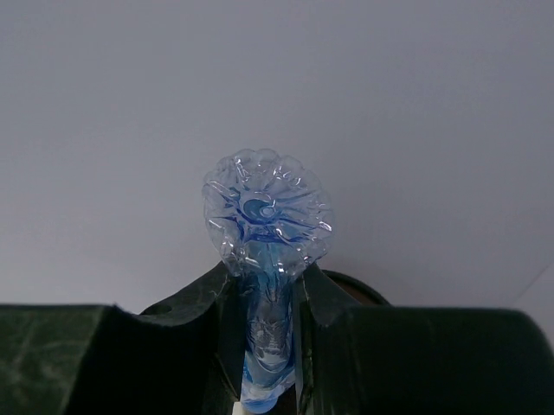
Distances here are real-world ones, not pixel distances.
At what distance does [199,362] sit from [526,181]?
0.382 metres

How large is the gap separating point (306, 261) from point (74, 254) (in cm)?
49.7

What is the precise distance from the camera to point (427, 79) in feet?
0.965

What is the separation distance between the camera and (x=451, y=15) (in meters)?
0.263

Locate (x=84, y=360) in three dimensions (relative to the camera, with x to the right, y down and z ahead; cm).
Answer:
(-2.2, 1.7, 3.7)

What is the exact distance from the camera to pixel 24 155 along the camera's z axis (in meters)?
0.391

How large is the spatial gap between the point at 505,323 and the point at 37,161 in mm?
482

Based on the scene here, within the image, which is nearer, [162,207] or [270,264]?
[270,264]

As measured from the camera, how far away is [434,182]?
0.356 meters

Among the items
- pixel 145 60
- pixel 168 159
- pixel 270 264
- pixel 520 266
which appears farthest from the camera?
pixel 520 266

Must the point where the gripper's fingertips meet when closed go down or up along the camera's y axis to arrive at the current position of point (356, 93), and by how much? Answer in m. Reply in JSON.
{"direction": "up", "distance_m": 0.120}

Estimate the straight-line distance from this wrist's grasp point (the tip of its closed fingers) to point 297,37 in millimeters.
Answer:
211

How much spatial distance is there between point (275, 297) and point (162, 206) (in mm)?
334

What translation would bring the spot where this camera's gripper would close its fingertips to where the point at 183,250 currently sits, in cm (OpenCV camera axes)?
(-13.3, 4.3, 31.6)

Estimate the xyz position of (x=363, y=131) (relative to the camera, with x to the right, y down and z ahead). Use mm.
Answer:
(77, -71, 329)

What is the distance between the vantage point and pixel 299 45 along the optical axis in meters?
0.289

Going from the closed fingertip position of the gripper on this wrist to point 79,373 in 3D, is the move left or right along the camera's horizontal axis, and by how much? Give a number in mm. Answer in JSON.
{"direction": "left", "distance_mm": 17}

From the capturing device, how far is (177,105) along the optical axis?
332 mm

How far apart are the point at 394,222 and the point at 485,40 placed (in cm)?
20.0

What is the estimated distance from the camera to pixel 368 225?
1.316ft

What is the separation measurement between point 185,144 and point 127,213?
142mm

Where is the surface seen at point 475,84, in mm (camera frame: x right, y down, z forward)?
(166, -105, 292)

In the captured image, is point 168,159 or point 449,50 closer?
point 449,50

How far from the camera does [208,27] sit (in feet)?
0.942

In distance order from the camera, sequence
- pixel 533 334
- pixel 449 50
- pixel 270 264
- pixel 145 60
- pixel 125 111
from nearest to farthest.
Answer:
1. pixel 533 334
2. pixel 270 264
3. pixel 449 50
4. pixel 145 60
5. pixel 125 111

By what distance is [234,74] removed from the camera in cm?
31.0

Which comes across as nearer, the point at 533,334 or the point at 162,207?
the point at 533,334
